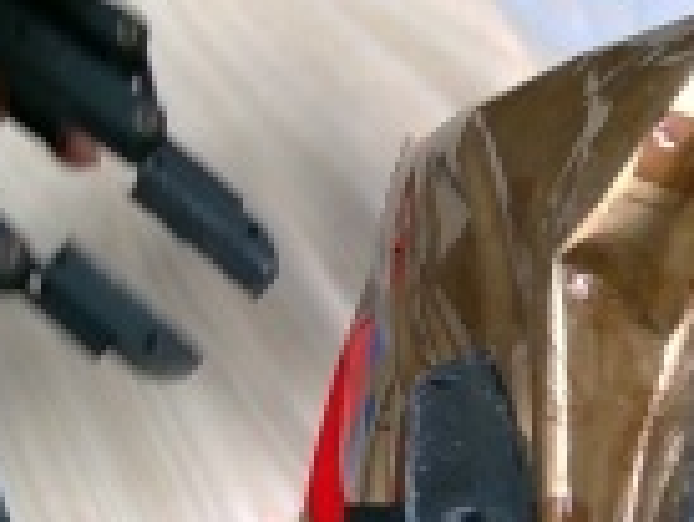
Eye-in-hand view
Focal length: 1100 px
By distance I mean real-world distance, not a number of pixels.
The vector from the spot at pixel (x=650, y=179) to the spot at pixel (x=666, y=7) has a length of 10.0 in.
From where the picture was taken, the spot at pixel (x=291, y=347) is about 12.9 in away.
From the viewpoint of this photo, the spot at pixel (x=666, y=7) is 12.6 in away.
